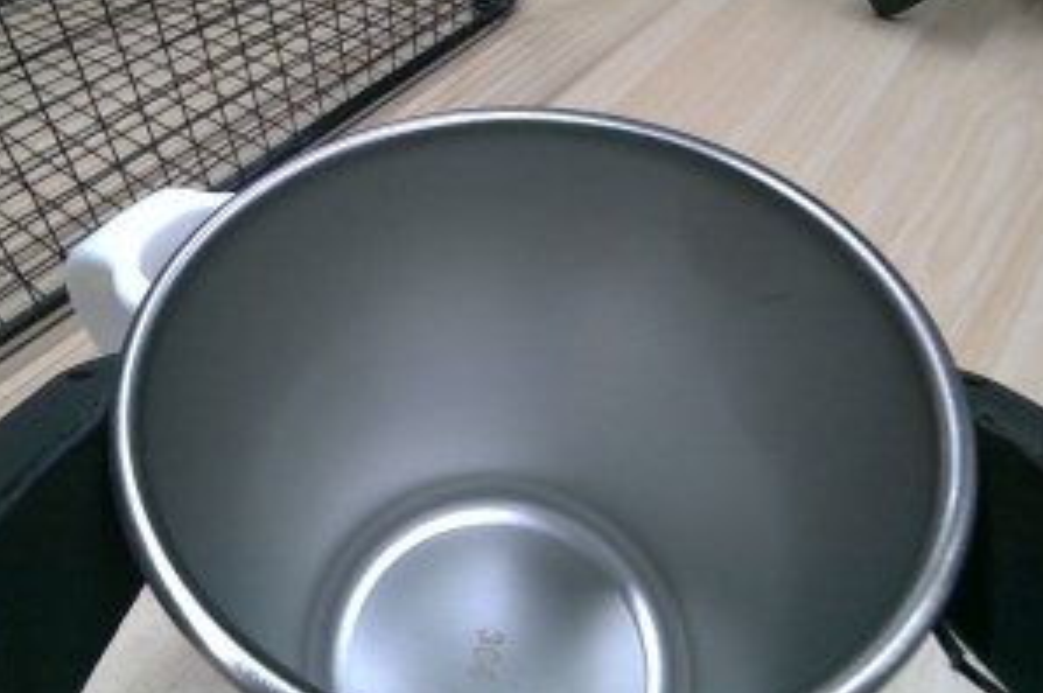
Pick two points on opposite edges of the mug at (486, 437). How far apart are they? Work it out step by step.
Real size ≈ 8.0 cm
Opposite edges: (117, 437), (971, 437)
Size in pixels = 971 - 117 = 854 px
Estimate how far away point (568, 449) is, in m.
0.12
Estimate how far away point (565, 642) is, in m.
0.11
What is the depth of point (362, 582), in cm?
12.1
